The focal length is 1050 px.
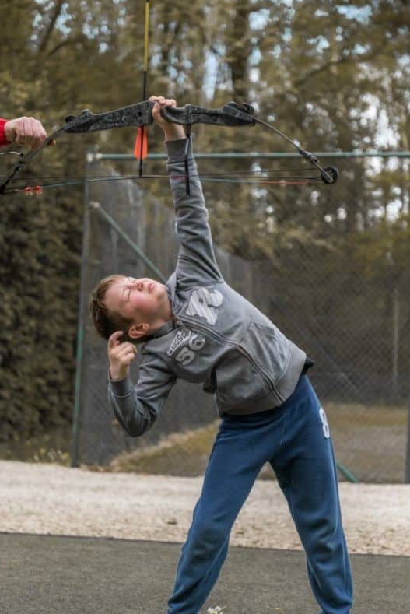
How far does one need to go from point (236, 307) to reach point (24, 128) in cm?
94

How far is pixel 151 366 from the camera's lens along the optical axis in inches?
141

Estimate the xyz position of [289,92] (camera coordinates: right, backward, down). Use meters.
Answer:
(1.37, -17.06, -3.45)

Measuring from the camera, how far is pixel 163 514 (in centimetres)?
674

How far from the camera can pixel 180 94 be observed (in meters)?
15.2

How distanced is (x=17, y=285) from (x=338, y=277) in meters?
3.13

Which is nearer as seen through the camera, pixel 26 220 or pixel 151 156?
pixel 151 156

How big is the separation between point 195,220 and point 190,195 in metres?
0.09

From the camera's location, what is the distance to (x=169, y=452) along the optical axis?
9684 millimetres

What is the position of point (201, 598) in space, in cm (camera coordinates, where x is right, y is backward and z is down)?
(-1, -356, 99)

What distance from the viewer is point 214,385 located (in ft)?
11.8

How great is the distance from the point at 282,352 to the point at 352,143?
53.6 feet

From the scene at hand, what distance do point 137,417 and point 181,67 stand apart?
40.8ft

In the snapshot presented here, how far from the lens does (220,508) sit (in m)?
3.54

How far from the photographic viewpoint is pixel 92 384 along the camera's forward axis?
29.1 feet

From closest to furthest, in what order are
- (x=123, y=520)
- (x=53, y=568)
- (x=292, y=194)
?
(x=53, y=568)
(x=123, y=520)
(x=292, y=194)

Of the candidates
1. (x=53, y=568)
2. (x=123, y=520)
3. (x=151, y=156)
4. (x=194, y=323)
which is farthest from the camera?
(x=151, y=156)

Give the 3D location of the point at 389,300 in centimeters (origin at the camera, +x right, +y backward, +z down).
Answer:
(194, -1111, -7)

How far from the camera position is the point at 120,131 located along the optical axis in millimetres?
14918

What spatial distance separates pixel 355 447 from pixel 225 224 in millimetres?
5469

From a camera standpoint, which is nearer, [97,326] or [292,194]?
[97,326]

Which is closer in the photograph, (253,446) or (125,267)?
(253,446)

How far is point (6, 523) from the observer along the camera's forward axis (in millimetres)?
6221
